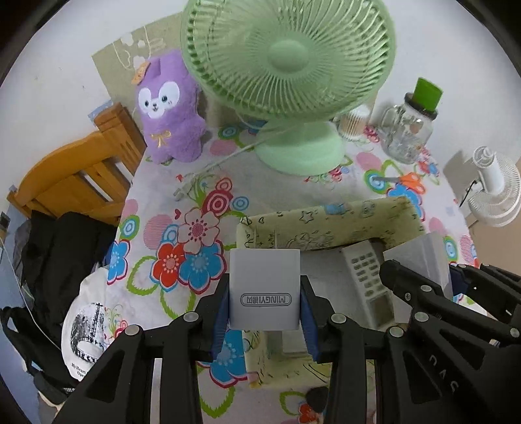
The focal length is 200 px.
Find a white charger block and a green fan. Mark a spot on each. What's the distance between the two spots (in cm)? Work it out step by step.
White charger block: pixel (264, 287), depth ≈ 10.1 cm
Green fan: pixel (293, 75), depth ≈ 14.1 cm
Gap in the image plane ≈ 17.1 cm
Depth gap = 14.1 - 10.1 = 4.0 cm
Straight-line distance = sqrt(gap in the image plane^2 + depth gap^2) = sqrt(17.1^2 + 4.0^2) = 17.6 cm
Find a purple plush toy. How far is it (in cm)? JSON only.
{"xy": [169, 108], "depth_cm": 26.7}
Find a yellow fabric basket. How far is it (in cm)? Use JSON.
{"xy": [326, 225], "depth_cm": 19.4}
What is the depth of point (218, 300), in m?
0.090
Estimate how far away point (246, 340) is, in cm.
13.5
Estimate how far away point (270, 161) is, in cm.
33.5
